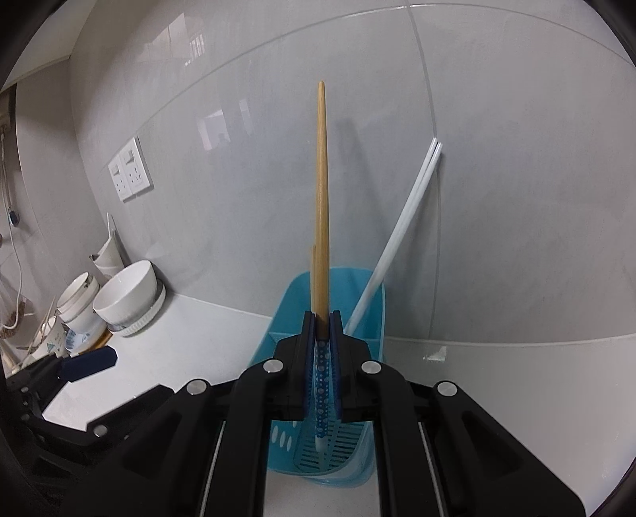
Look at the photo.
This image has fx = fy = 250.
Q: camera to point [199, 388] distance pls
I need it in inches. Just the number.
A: 2.5
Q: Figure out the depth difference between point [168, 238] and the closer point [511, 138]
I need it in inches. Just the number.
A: 9.6
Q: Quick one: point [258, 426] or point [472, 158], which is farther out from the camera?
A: point [472, 158]
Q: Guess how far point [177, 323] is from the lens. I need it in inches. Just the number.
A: 15.7
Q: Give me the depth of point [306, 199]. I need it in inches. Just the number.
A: 8.9
